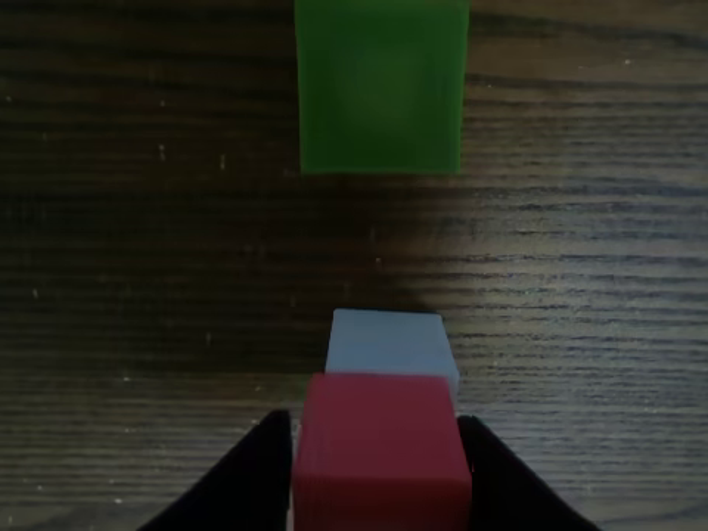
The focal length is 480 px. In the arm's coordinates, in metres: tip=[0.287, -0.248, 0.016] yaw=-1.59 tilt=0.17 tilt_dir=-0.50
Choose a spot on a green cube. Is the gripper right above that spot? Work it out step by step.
Green cube: at (382, 46)
Going straight down, the gripper lands at: (366, 376)
Error right in the image ≈ 0.003 m
Error up in the image ≈ 0.073 m
Image right, in the arm's axes = (cos(yaw), sin(yaw)) = (cos(-1.59), sin(-1.59)) = (-0.019, -1.000)
Image up, in the arm's axes = (-sin(yaw), cos(yaw)) = (1.000, -0.019)
Move = error right × image right + error up × image up = 0.003 × (-0.019, -1.000) + 0.073 × (1.000, -0.019) = (0.073, -0.004) m
New position = tip + move = (0.287, -0.248) + (0.073, -0.004) = (0.360, -0.252) m
Length of the move = √(0.073² + (-0.004)²) = 0.073 m
Lined up (within 0.02 m)? 0.073 ≥ 0.02, so no
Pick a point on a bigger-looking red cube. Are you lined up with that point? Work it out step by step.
Bigger-looking red cube: at (382, 480)
Going straight down, the gripper lands at: (366, 376)
Error right in the image ≈ 0.002 m
Error up in the image ≈ 0.014 m, after correcting for the viewing angle (in raw pixels, the point is below the landing spot)
Image right, in the arm's axes = (cos(yaw), sin(yaw)) = (cos(-1.59), sin(-1.59)) = (-0.019, -1.000)
Image up, in the arm's axes = (-sin(yaw), cos(yaw)) = (1.000, -0.019)
Move = error right × image right + error up × image up = 0.002 × (-0.019, -1.000) + 0.014 × (1.000, -0.019) = (0.014, -0.002) m
New position = tip + move = (0.287, -0.248) + (0.014, -0.002) = (0.301, -0.250) m
Length of the move = √(0.014² + (-0.002)²) = 0.014 m
Lined up (within 0.02 m)? 0.014 < 0.02, so yes
